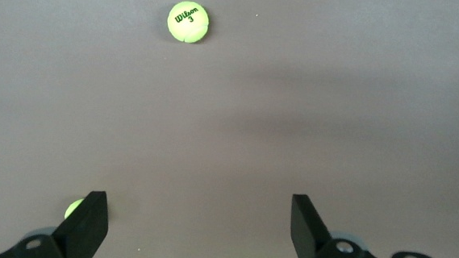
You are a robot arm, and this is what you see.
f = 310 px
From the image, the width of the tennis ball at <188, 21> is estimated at 0.07 m.
